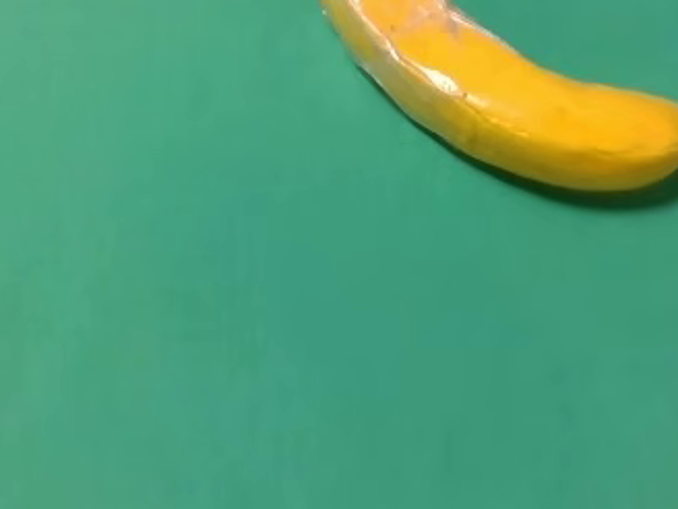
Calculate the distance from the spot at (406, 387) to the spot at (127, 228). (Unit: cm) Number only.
10
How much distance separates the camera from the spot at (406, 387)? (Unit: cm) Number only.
37
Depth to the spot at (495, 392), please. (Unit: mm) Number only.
369
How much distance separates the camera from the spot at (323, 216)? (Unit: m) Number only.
0.40
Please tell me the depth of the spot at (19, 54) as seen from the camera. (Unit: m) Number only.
0.43
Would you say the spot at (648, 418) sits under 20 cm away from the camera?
no
